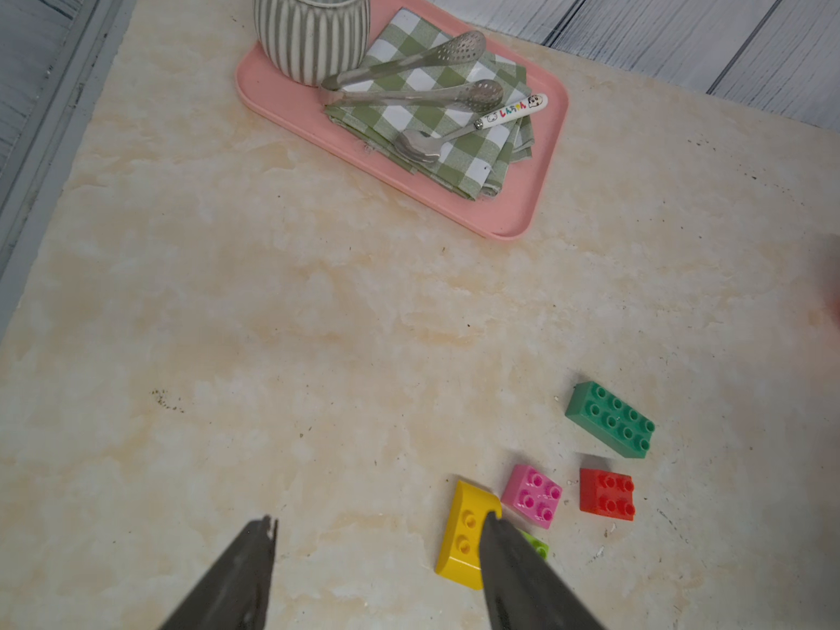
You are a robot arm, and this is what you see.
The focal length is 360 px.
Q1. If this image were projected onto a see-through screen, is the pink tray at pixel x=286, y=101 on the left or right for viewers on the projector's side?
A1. left

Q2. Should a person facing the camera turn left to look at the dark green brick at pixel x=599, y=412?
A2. yes

